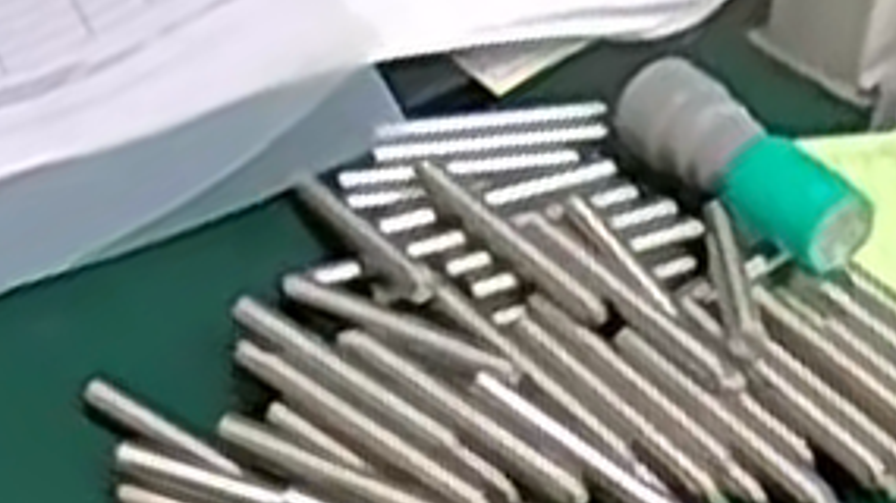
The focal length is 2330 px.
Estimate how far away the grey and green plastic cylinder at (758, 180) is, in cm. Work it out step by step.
Edges: (623, 87), (860, 249)
True span ≈ 6.6 cm
Span in the image = √((860 - 623)² + (249 - 87)²) = 287 px
Distance = focal length · true span / span in the image = 2330 · 6.6 / 287 = 53.6 cm
